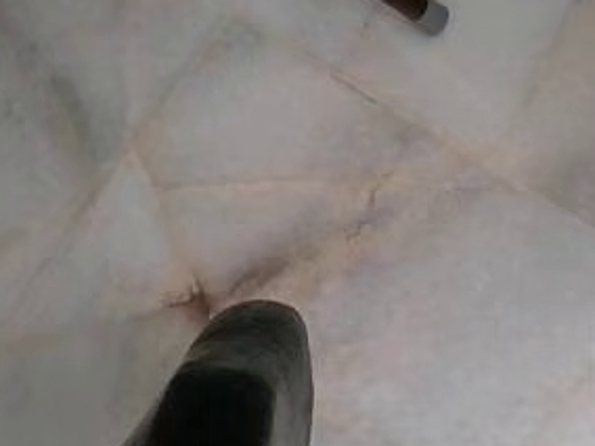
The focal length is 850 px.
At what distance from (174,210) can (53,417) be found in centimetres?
19.4

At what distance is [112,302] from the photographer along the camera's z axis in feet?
2.256

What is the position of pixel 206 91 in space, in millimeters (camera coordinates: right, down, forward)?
(-78, -111, 728)

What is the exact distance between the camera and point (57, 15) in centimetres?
75.4

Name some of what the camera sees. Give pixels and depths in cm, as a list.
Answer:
- tiled floor (535,103): 70.7 cm

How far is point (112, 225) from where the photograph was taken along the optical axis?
2.309 feet

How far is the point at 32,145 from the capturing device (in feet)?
2.380

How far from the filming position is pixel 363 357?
2.176 feet

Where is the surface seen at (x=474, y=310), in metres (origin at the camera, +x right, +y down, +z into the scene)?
(0.142, 0.071, 0.666)

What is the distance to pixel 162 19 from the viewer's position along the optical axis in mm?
746

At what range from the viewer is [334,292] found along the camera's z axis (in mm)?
678

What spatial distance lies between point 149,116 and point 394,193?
0.218 meters

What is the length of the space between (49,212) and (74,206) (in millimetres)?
22

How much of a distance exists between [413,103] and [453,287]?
16.1 cm

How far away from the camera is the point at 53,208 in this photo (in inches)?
27.96
